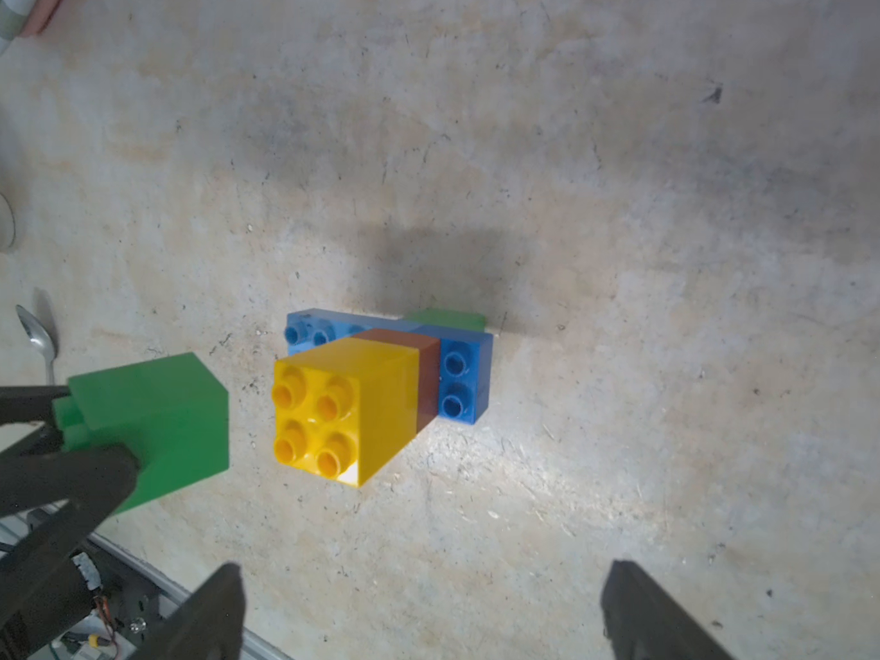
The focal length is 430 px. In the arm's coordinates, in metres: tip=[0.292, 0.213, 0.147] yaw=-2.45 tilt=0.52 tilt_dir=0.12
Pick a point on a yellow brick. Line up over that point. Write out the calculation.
Yellow brick: pixel (346, 387)
Spot straight below the gripper: (553, 383)
Error right in the image ≈ -0.039 m
Error up in the image ≈ 0.027 m
Image right, in the arm's axes = (cos(yaw), sin(yaw)) = (cos(-2.45), sin(-2.45)) = (-0.770, -0.638)
Image up, in the arm's axes = (-sin(yaw), cos(yaw)) = (0.638, -0.770)
Move = error right × image right + error up × image up = -0.039 × (-0.770, -0.638) + 0.027 × (0.638, -0.770) = (0.047, 0.004) m
New position = tip + move = (0.292, 0.213) + (0.047, 0.004) = (0.339, 0.217) m
Length of the move = √(0.047² + 0.004²) = 0.047 m
Lined up already (within 0.02 m)? 0.047 ≥ 0.02, so no
